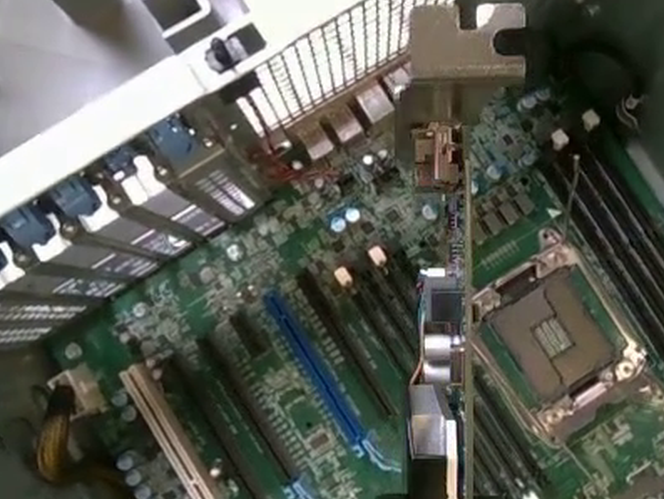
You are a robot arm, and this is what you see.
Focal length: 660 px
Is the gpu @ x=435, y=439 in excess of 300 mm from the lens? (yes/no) No
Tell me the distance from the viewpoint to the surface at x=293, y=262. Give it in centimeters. ~36.0 cm
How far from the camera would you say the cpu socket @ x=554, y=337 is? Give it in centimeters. ~34.4 cm
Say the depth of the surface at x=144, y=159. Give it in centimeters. ~25.6 cm
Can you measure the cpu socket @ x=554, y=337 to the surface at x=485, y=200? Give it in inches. ~3.3 in
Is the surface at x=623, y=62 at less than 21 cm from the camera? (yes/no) No
